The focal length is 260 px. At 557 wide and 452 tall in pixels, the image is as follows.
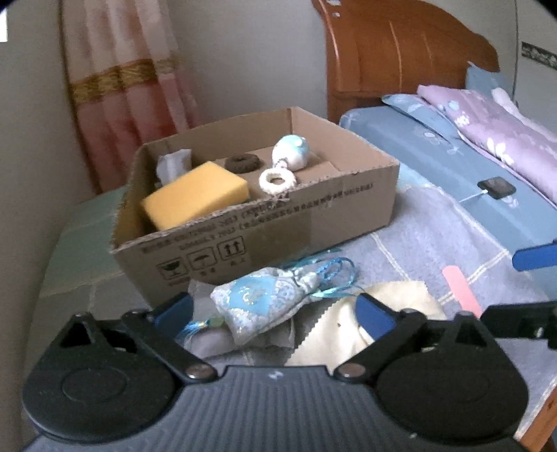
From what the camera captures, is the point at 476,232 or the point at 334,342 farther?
the point at 476,232

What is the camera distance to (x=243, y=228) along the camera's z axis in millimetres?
188

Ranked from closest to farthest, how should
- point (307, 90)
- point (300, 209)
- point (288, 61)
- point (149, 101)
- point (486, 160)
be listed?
1. point (300, 209)
2. point (149, 101)
3. point (486, 160)
4. point (288, 61)
5. point (307, 90)

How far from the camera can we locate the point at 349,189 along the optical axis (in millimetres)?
205

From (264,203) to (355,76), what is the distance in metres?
1.032

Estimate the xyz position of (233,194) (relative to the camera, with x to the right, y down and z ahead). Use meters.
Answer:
(-0.042, -0.040, 0.257)

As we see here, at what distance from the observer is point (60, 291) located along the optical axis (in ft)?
0.733

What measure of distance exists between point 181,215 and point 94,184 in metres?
0.526

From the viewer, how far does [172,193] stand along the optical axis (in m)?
0.254

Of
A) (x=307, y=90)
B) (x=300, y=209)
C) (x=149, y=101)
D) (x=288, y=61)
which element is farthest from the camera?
(x=307, y=90)

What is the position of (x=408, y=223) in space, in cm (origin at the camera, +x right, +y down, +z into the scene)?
(14.9, -1.2, 26.4)

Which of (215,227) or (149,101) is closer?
(215,227)

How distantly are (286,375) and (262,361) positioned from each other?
12.5cm

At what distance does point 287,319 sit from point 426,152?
2.470ft

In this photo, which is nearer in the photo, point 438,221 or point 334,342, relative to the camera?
point 334,342

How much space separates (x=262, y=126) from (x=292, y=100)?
0.819 metres

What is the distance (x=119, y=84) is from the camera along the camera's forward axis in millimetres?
474

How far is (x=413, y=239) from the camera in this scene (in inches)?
9.74

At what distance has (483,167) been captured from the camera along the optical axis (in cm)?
59.2

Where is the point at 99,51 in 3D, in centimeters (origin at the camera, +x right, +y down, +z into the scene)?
(-42.6, -44.1, 39.6)

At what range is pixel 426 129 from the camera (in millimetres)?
815

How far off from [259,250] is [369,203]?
10.8 cm

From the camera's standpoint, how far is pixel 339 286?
20.8 centimetres
